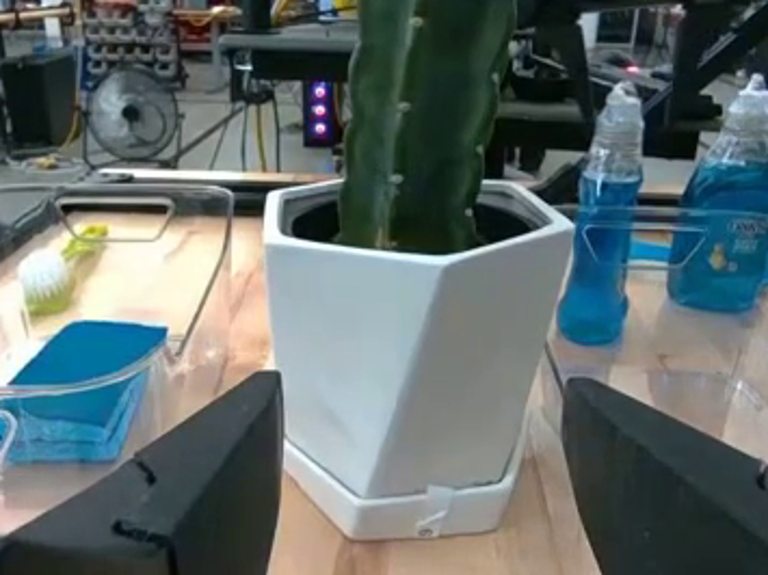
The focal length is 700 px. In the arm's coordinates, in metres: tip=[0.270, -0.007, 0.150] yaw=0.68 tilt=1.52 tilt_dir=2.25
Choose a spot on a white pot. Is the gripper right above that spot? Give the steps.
White pot: at (407, 331)
Where the gripper would land: below the image
Error right in the image: about 0.007 m
Error up in the image: about 0.153 m
Image right, in the arm's axes = (cos(yaw), sin(yaw)) = (cos(0.68), sin(0.68)) = (0.778, 0.629)
Image up, in the arm's axes = (-sin(yaw), cos(yaw)) = (-0.629, 0.778)
Move = error right * image right + error up * image up = 0.007 * (0.778, 0.629) + 0.153 * (-0.629, 0.778) = (-0.091, 0.123) m
Target = tip + move = (0.270, -0.007) + (-0.091, 0.123) = (0.179, 0.116) m
Distance to move = sqrt((-0.091)^2 + 0.123^2) = 0.153 m
Lined up (within 0.02 m)? 0.153 >= 0.02, so no
